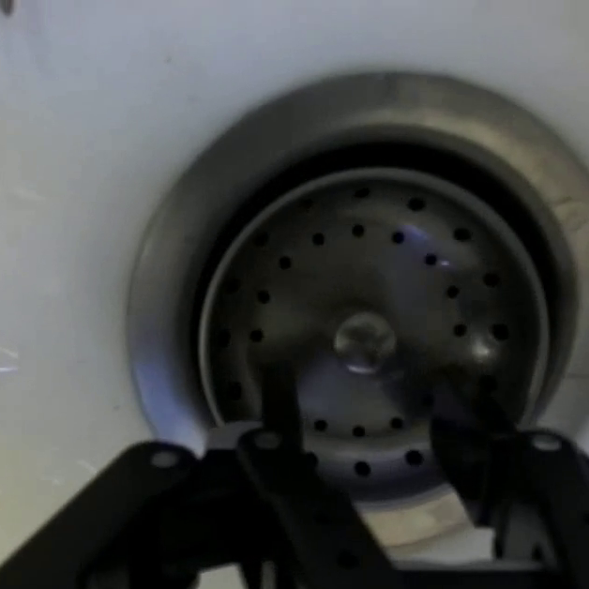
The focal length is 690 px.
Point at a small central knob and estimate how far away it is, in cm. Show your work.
Position in the image: (366, 341)
Endpoints: (346, 318), (383, 364)
Apparent span = sqrt((383 - 346)^2 + (364 - 318)^2) = 59 px
True span: about 1.4 cm
Depth = focal length * true span / apparent span = 690 * 1.4 / 59 = 16.4 cm
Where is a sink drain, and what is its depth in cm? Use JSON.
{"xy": [165, 300], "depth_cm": 15.4}
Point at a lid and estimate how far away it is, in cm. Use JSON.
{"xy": [354, 273], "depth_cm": 15.2}
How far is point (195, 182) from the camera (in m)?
0.146
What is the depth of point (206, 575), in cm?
17.5
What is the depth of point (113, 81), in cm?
13.8
